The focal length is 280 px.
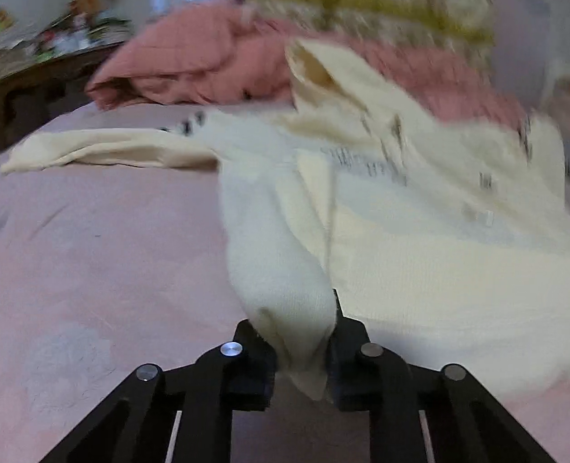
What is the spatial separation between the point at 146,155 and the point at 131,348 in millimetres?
246

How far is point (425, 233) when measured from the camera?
7.79 inches

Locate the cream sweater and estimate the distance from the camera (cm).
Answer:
(411, 240), 19.3 cm

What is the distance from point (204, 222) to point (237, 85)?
479mm

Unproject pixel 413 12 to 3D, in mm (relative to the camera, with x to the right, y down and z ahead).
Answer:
(536, -931, 809)

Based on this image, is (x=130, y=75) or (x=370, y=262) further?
(x=130, y=75)

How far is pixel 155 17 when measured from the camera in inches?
42.93

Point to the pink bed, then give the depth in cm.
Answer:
[72,285], 15.9 cm

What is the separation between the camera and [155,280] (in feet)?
0.583

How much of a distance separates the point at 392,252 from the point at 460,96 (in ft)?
2.043

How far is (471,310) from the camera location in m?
0.146

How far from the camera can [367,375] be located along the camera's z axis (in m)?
0.071

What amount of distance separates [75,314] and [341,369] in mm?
173

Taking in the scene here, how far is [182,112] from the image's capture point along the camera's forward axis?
0.525m

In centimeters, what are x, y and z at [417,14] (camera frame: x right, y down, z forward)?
(56.1, -93.3, 81.9)

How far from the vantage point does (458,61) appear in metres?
0.642

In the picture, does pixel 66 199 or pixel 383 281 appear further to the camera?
pixel 66 199

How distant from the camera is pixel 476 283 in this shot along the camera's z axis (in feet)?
0.529

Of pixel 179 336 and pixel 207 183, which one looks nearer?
pixel 179 336
